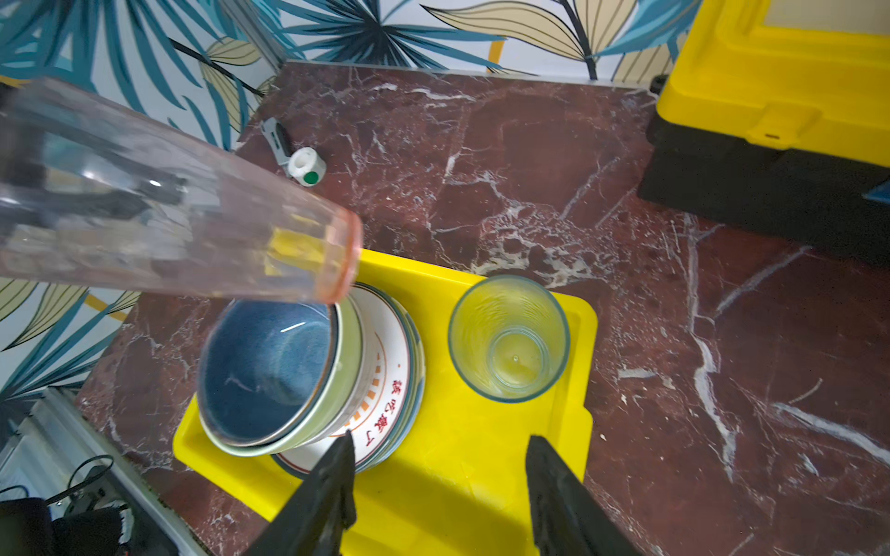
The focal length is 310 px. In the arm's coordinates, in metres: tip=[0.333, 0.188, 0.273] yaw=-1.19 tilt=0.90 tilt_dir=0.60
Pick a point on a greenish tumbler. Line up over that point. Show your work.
Greenish tumbler: at (508, 337)
Spot straight below the gripper: (498, 425)
Offset right in the picture ≈ 0.018 m
Offset up in the picture ≈ 0.084 m
Picture right, in the arm's axes = (cos(yaw), sin(yaw)) = (cos(-1.19), sin(-1.19)) = (0.372, -0.928)
Picture up, in the arm's axes = (-sin(yaw), cos(yaw)) = (0.928, 0.372)
Move = offset right × picture right + offset up × picture up = 0.018 × (0.372, -0.928) + 0.084 × (0.928, 0.372) = (0.085, 0.015) m
Target = tip + move = (0.333, 0.188) + (0.085, 0.015) = (0.418, 0.203) m
Length of the move = √(0.085² + 0.015²) = 0.086 m
Lined up to begin with (within 0.02 m)? 0.086 ≥ 0.02, so no
